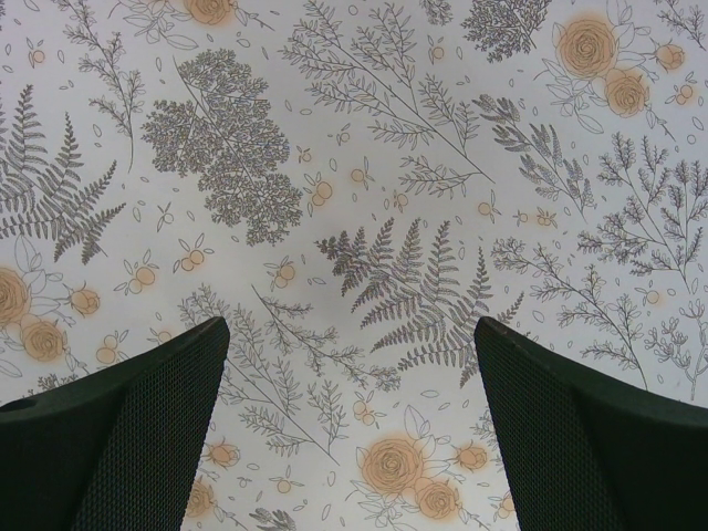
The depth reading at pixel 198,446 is 4.8 in.
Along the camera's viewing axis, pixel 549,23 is 11.3 in out.
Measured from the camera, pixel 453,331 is 11.7 in away.
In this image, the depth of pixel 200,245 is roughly 11.4 in.
